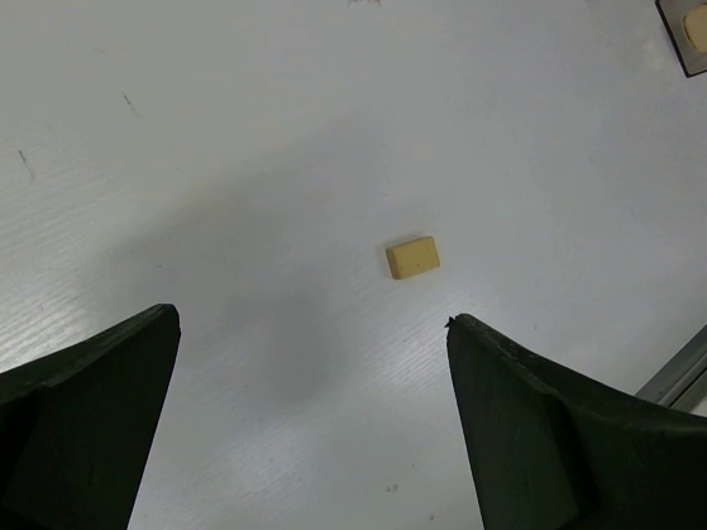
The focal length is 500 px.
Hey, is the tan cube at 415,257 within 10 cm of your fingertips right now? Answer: No
